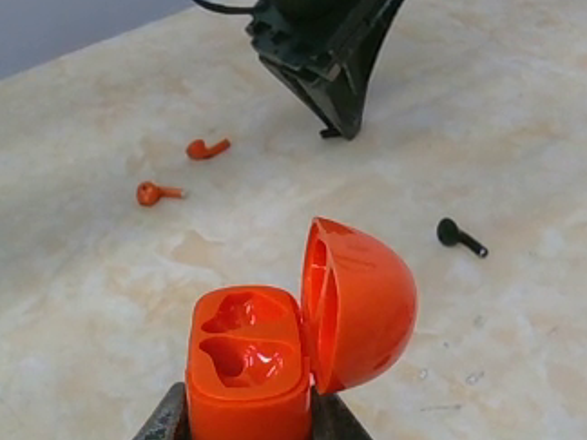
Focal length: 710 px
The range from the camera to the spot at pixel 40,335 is 0.40 metres.
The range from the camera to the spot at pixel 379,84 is 0.57 metres.
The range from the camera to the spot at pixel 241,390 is 0.11 metres.
